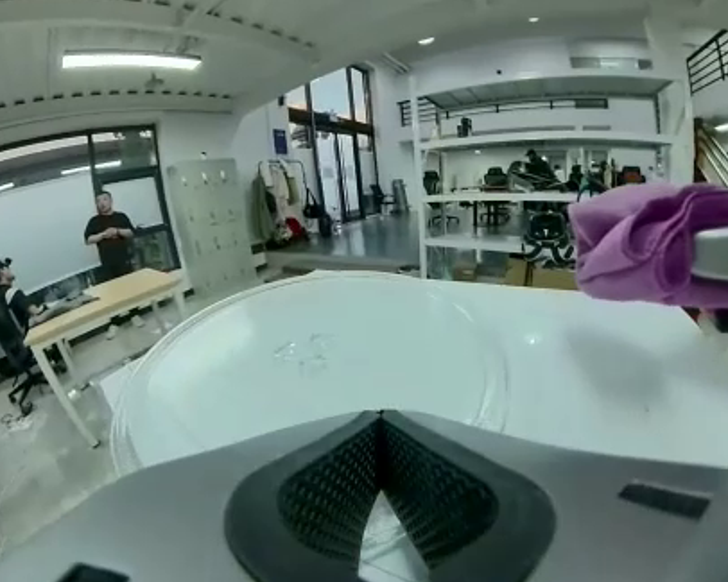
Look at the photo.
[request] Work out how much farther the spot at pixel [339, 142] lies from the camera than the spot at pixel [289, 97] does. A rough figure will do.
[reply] 1.2 m
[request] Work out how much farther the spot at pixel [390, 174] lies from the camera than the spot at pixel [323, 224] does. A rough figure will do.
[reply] 1.4 m
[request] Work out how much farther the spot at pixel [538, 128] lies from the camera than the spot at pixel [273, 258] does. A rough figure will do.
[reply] 1.1 m
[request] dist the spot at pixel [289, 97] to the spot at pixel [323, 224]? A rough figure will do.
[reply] 2.8 m
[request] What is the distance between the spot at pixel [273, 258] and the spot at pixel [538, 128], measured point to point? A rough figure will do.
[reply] 7.2 m
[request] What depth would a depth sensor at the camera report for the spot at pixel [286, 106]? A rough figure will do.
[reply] 4.5 m
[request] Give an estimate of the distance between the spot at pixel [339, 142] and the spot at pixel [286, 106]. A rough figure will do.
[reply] 1.7 m
